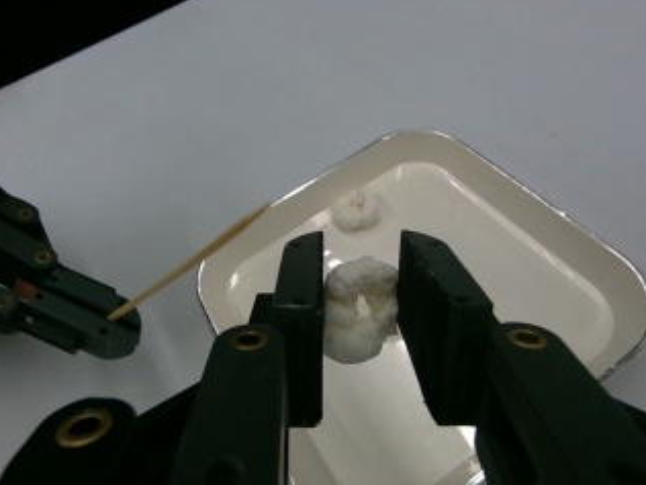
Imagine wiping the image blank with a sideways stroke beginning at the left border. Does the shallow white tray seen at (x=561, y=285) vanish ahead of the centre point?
No.
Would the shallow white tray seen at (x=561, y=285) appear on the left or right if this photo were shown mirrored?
Left.
